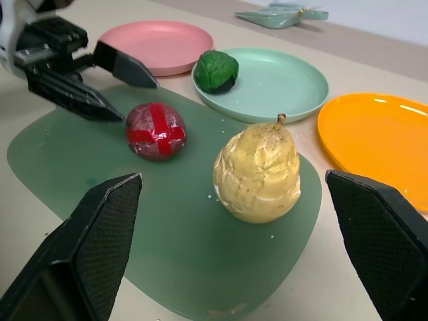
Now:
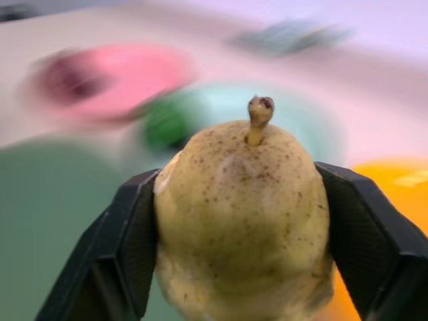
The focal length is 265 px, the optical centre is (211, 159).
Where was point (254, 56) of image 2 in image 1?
[255, 31]
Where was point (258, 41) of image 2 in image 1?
[257, 19]
